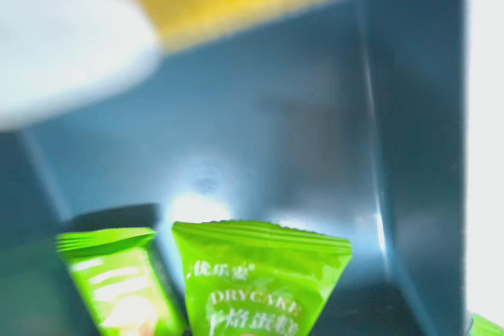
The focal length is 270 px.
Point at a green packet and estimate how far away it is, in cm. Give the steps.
Position in the image: (128, 302)
Edges: (83, 300), (158, 275)
Apparent span = √((158 − 83)² + (300 − 275)²) = 79 px
Physical span ≈ 4.9 cm
Distance = focal length × physical span / apparent span = 270 × 4.9 / 79 = 16.7 cm
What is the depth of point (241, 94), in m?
0.148
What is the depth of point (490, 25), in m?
0.194
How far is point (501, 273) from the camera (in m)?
0.214
